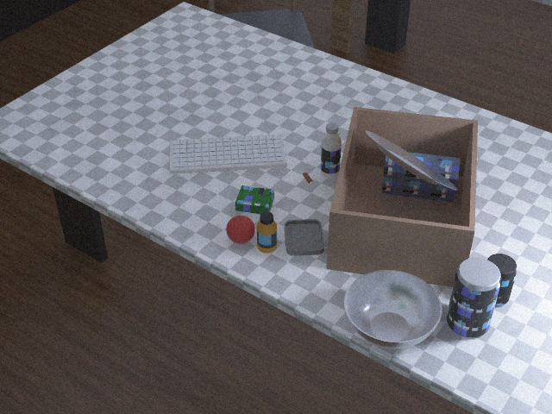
the box seen at column 254, row 199 distance from the bottle seen at column 266, row 233	16 cm
camera range to the surface at column 315, row 237	190 cm
estimated depth of the bottle seen at column 266, row 233	182 cm
deeper object, the jar seen at column 473, row 297 vs the box seen at column 254, row 199	the box
estimated depth of the surface at column 292, row 214	196 cm
the surface at column 434, row 82 camera depth	412 cm
